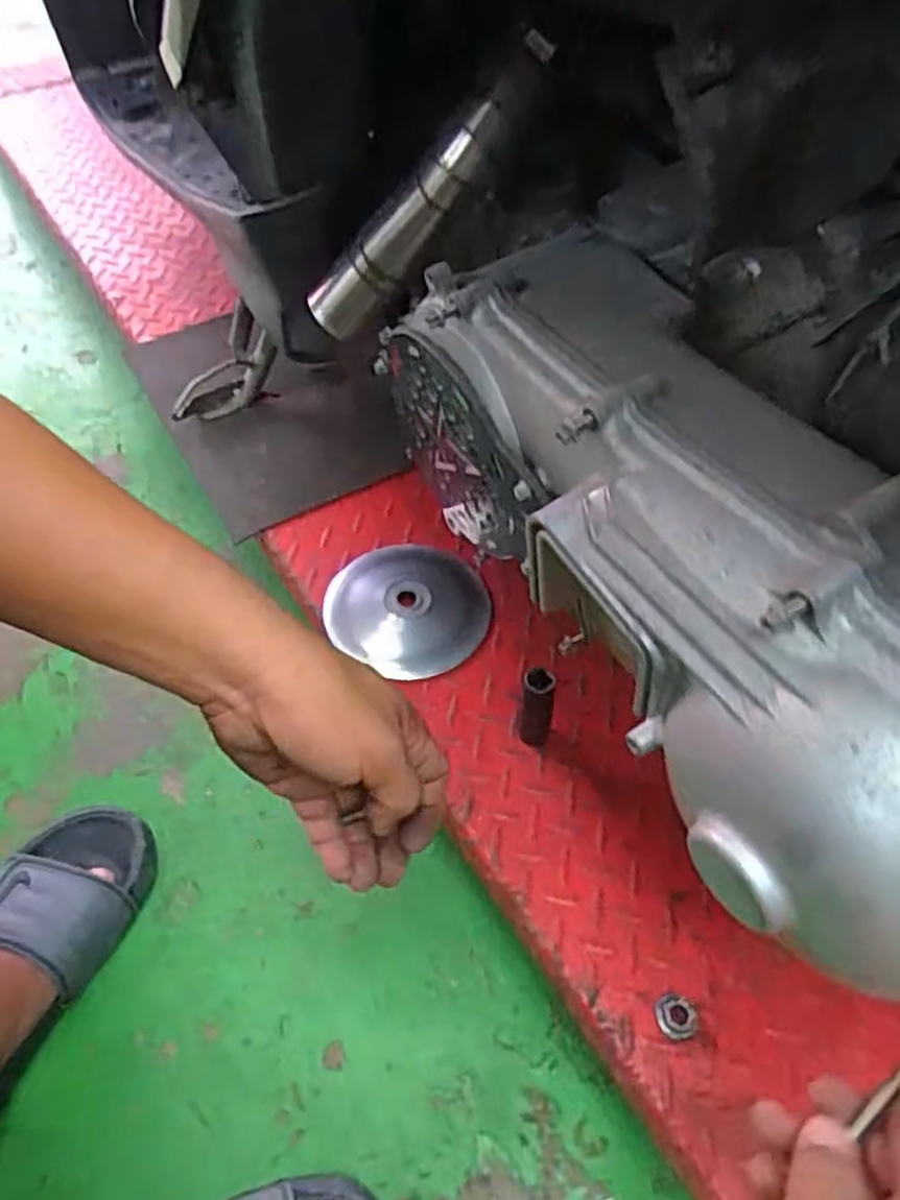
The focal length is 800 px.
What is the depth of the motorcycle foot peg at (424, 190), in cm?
47.1
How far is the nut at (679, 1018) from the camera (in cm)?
48.6
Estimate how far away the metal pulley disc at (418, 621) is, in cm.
66.6
